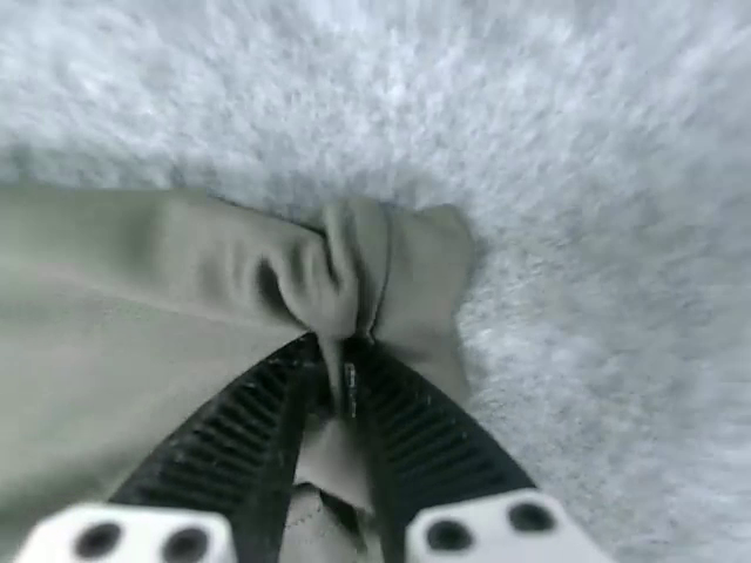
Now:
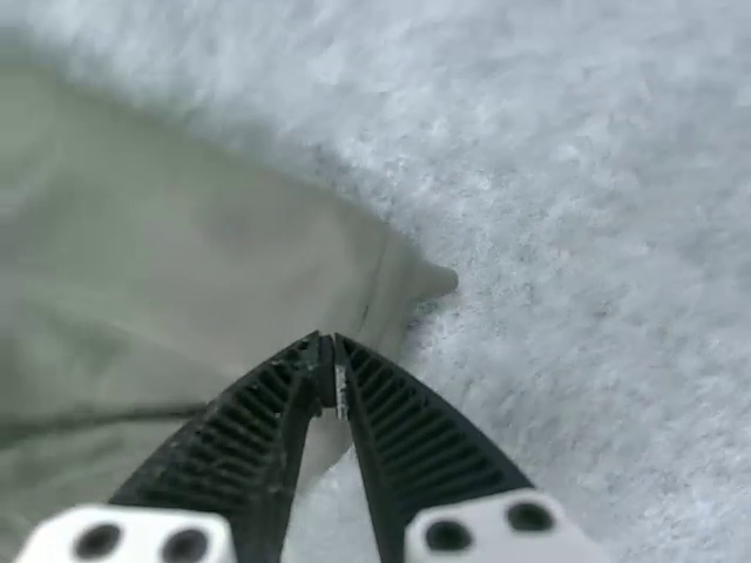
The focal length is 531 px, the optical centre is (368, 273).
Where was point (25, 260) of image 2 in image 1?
out of view
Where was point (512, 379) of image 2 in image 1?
[622, 334]
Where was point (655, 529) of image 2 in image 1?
out of view
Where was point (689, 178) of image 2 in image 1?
out of view
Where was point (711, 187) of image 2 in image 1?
out of view
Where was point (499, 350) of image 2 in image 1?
[600, 295]
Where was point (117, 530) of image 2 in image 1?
on the gripper
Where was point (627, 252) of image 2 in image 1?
out of view
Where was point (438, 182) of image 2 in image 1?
[475, 41]
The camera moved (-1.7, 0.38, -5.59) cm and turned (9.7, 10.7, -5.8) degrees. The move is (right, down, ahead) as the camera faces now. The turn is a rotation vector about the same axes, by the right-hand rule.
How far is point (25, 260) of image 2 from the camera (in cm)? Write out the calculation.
Match in image 1: out of view, so can't triangulate
Depth by eye ≈ 15.1 cm
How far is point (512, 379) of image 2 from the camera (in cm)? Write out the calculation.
Match in image 1: (622, 334)
Lens distortion: small
Without the rotation = (622, 334) rotated by (-9.7, -10.7, 5.8) degrees = (504, 441)
Shift in y = 441 − 379 = 62 px
Pixels from centre = 441 − 273 = 168 px
Depth = (focal length × move down − pixels from centre × move ahead) / shift = (531 × 0.38 − 168 × (-5.59)) / 62 = (201.78 − (-939.12)) / 62 = 1140.9 / 62 = 18.4 cm
